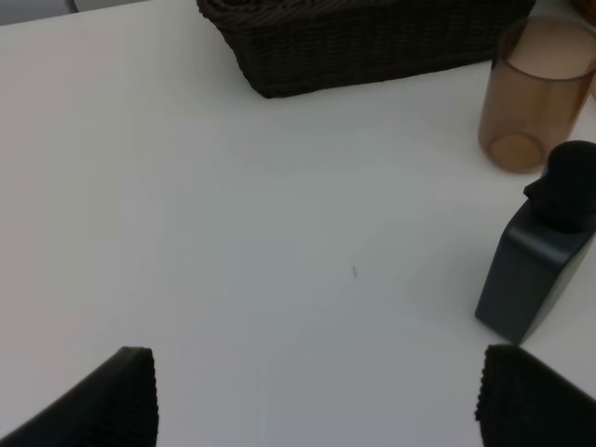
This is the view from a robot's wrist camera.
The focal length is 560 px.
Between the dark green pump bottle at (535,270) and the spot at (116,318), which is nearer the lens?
The dark green pump bottle at (535,270)
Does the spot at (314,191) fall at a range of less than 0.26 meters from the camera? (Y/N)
N
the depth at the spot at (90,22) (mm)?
About 562 millimeters
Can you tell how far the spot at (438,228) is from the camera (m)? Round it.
About 0.41 meters
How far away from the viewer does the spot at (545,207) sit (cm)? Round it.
About 27 centimeters
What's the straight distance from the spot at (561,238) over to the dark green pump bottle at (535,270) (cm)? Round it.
About 2 centimeters
